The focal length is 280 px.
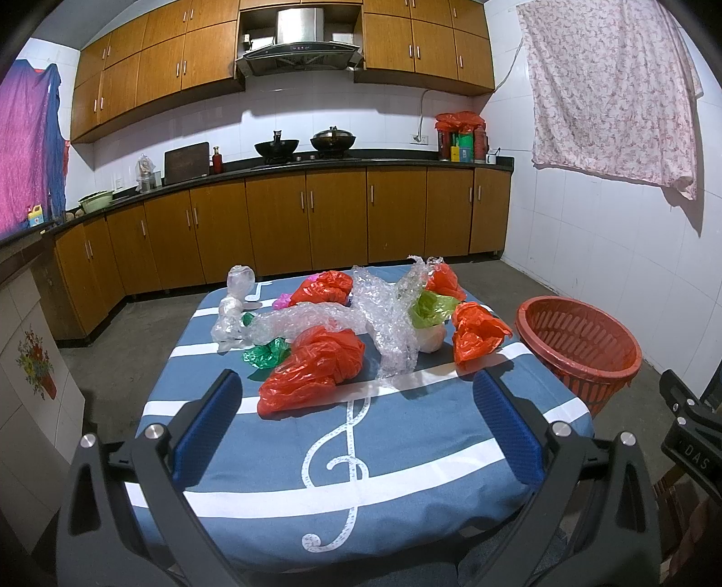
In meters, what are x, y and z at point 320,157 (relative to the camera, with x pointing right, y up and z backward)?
(-0.279, 0.938, -1.737)

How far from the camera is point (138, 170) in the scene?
142.3cm

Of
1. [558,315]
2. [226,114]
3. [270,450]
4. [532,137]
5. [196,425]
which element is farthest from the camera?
[226,114]

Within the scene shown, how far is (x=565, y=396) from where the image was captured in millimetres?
254

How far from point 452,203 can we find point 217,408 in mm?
1948

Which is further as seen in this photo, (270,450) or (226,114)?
(226,114)

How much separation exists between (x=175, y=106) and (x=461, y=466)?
254.0 cm

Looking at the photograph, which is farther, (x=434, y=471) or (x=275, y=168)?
(x=275, y=168)

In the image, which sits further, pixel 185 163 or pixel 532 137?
pixel 185 163

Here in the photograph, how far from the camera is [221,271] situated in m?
1.641

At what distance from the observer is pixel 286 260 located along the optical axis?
1720 mm

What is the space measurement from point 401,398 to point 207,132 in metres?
2.283

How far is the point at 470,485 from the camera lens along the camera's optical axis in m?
0.185

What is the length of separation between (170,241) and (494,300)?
2043mm

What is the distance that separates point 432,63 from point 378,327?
2.116 meters

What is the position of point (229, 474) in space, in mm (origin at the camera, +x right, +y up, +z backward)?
(-122, -167, -196)

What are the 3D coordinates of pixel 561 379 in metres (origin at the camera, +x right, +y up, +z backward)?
(0.295, -0.127, -0.317)

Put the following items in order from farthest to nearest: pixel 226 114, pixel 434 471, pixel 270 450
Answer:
pixel 226 114 → pixel 270 450 → pixel 434 471

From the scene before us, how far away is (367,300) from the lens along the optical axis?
35.3 centimetres

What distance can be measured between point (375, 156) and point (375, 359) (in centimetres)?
205.9

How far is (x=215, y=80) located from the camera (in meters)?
1.221

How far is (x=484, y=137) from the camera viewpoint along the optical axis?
6.119ft

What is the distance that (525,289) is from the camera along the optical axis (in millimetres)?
1604
